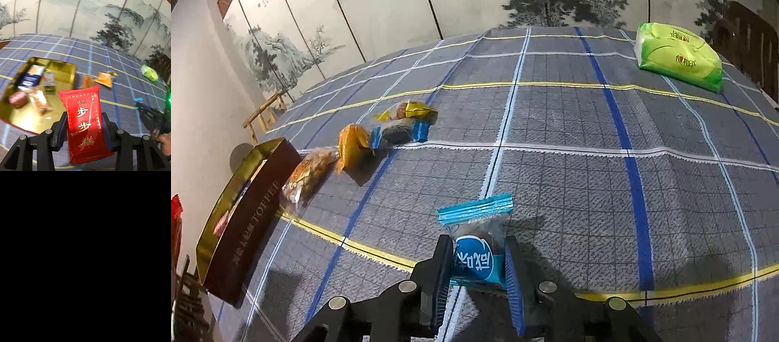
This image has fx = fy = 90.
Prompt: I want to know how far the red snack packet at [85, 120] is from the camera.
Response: ~10.9 centimetres

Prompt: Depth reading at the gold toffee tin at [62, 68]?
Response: ~31.0 centimetres

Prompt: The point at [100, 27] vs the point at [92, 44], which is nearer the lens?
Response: The point at [92, 44]

